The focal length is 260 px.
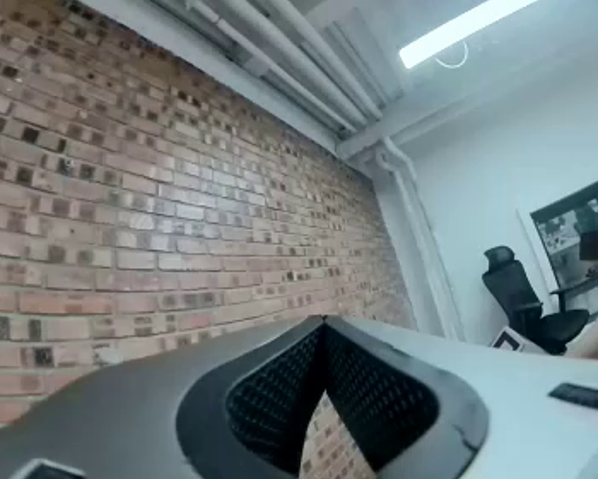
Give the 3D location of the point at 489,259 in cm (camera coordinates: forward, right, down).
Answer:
(201.3, 170.4, 25.3)

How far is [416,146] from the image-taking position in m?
2.437

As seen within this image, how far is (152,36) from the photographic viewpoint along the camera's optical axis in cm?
87.6

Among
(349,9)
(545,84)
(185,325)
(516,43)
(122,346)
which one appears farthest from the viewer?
(545,84)

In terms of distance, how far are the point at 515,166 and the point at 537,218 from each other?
0.525 m

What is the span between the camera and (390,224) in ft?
8.665

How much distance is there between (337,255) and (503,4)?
1731 millimetres

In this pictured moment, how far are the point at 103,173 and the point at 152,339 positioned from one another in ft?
1.660

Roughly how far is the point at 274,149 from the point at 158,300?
103.9 centimetres

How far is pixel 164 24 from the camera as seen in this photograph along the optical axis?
3.043ft

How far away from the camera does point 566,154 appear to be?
5.034 feet

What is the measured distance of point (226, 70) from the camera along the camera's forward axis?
1242 mm

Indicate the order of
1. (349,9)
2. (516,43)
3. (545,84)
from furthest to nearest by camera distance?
(545,84), (516,43), (349,9)

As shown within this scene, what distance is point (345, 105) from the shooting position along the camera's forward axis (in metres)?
1.809

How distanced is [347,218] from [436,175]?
1.160m

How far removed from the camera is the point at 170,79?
3.071 ft

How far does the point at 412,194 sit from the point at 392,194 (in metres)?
0.251

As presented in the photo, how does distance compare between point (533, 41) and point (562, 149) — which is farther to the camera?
point (562, 149)

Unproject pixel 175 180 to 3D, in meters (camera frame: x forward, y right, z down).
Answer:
(0.897, -0.459, -0.200)

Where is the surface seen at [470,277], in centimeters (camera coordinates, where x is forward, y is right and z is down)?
(217.5, 159.9, 43.1)

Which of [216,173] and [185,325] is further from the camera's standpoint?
[216,173]

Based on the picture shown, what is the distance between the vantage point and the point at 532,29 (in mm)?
1117

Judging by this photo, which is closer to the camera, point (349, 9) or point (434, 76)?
point (349, 9)
